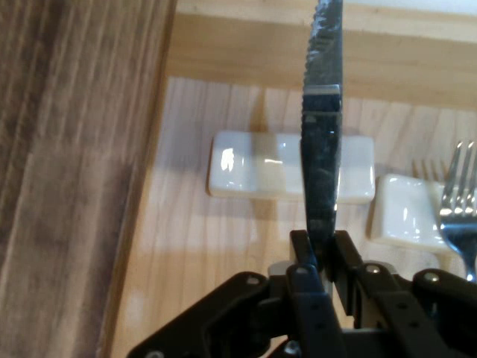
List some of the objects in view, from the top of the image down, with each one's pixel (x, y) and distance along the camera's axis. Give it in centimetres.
- light wooden tray: [411, 85]; 28.4 cm
- white ceramic cutlery rest: [267, 165]; 29.0 cm
- silver fork: [457, 213]; 27.4 cm

